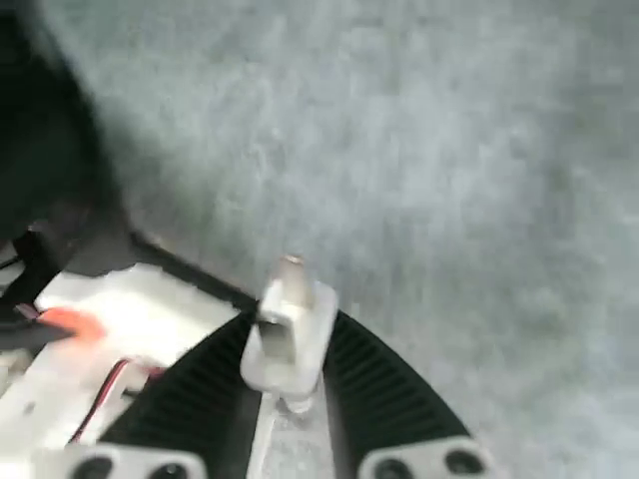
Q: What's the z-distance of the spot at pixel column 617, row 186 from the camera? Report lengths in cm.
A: 12.5 cm.
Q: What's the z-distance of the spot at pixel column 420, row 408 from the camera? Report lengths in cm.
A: 9.0 cm.
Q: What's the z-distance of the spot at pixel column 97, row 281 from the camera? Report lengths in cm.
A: 17.6 cm.
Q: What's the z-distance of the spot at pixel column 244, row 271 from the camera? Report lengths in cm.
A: 17.3 cm.
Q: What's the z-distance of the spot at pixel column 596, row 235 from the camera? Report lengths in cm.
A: 13.7 cm.
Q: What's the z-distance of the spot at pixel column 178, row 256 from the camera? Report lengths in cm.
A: 17.4 cm.
